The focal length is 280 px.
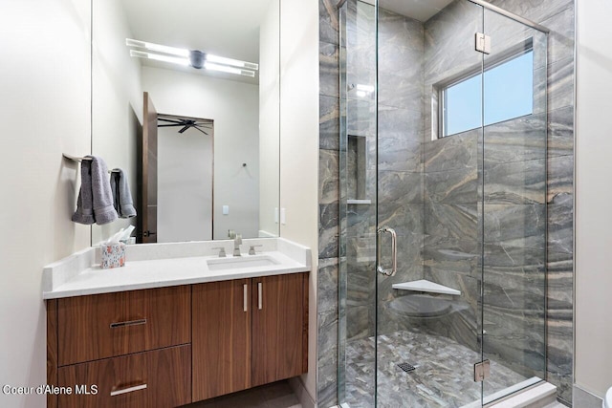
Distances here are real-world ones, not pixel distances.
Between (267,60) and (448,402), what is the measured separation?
2.72 metres

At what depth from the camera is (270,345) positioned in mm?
1659

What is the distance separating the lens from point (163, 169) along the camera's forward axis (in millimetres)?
2078

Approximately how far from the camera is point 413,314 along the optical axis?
7.02 ft

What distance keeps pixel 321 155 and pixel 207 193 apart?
1.04 meters

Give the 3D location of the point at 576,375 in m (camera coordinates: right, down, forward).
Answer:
(1.59, 1.01, 1.64)

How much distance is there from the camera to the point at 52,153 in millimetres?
1252

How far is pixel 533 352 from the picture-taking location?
1.90 m

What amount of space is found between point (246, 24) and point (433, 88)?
61.7 inches

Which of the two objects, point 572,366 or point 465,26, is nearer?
point 572,366

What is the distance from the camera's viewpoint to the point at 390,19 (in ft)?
5.72

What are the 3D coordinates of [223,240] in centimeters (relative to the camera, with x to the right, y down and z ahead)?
(-64, 28, 214)

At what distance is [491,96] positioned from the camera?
2.03m

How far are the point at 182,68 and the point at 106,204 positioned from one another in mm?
1184

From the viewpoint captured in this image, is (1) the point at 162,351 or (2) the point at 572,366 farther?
(2) the point at 572,366

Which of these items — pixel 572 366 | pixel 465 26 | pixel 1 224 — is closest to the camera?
pixel 1 224

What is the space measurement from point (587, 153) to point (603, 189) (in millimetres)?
226

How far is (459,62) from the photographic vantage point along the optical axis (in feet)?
6.84

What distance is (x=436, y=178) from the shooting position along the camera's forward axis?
7.39 feet

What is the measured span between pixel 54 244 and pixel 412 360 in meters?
2.27

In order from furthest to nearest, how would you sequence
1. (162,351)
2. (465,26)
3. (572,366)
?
(465,26), (572,366), (162,351)

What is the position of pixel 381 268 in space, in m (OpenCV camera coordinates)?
(0.45, 0.39, 1.69)

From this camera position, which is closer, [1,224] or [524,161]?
[1,224]
